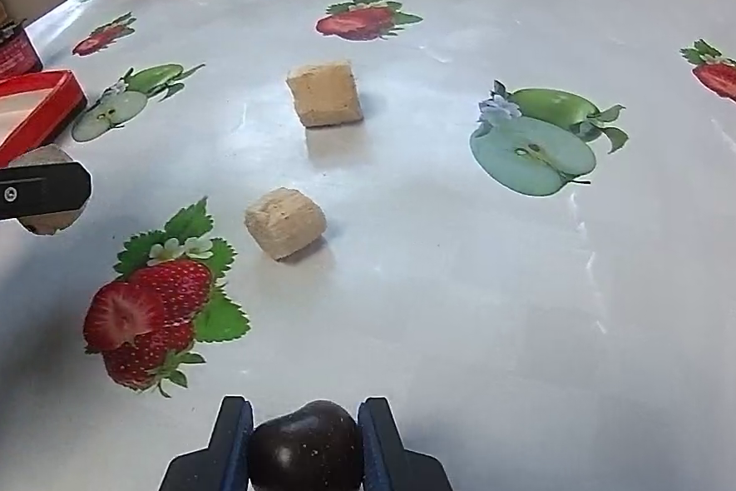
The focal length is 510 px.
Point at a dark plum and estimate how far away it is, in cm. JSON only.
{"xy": [303, 457], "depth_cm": 10.3}
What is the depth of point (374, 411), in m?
0.109
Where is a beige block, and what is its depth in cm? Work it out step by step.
Position in the image: (285, 220)
Edge pixels: (257, 242), (312, 200)
Span in the image = √((312 − 257)² + (242 − 200)²) = 69 px
Physical span ≈ 2.6 cm
Depth = focal length × physical span / span in the image = 510 × 2.6 / 69 = 19.2 cm
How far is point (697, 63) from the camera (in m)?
0.242
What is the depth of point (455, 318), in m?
0.171
